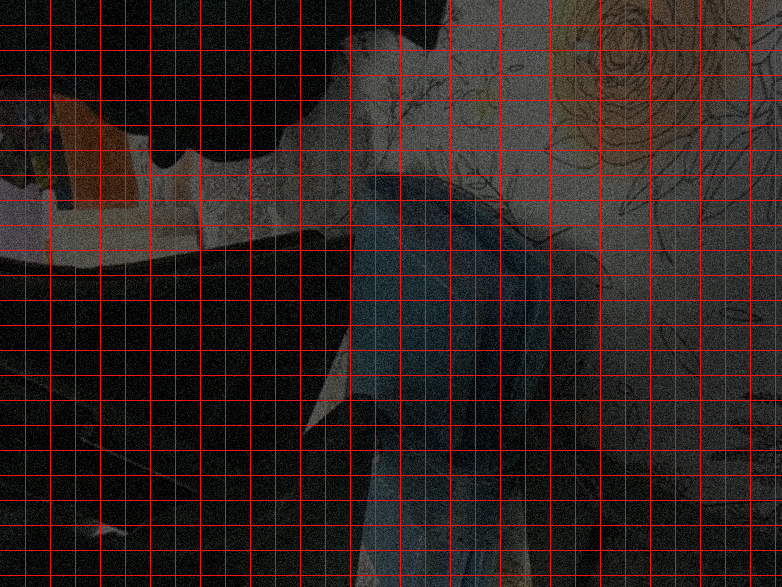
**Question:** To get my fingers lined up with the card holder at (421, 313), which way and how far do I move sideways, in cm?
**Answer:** left: 0.5 cm

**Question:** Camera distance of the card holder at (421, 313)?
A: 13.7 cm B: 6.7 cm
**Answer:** A

